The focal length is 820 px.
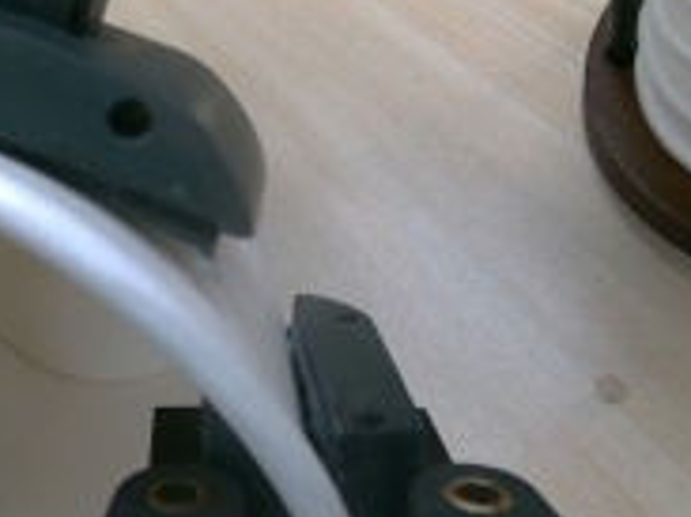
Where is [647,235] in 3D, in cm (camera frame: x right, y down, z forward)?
(6.4, -0.5, 19.3)

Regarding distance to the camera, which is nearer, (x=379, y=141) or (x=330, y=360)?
(x=330, y=360)

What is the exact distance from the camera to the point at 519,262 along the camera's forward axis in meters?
0.195

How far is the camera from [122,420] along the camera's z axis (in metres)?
0.191

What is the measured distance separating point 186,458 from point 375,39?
0.181m

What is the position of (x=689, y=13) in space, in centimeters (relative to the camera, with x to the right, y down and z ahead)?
(6.1, -4.4, 16.4)

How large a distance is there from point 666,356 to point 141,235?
136 mm

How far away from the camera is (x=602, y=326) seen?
183 mm

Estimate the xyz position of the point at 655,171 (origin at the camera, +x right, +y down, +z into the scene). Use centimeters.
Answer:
(6.4, -1.8, 18.8)

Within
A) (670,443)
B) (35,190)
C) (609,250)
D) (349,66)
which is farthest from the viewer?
(349,66)

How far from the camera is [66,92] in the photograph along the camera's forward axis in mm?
61

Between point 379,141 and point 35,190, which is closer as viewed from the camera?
point 35,190

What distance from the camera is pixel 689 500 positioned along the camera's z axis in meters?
0.162

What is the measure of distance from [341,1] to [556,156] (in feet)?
0.281

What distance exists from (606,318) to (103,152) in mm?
143

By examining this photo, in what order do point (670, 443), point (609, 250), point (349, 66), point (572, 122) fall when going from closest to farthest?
point (670, 443), point (609, 250), point (572, 122), point (349, 66)

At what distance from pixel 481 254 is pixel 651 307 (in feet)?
0.122

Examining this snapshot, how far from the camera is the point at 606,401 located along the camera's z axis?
17.4 cm

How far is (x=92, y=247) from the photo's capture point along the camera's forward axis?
0.065 meters

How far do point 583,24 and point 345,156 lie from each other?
70mm

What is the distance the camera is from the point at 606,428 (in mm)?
171

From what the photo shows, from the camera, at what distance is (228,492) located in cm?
7.0

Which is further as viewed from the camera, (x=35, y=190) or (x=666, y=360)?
(x=666, y=360)
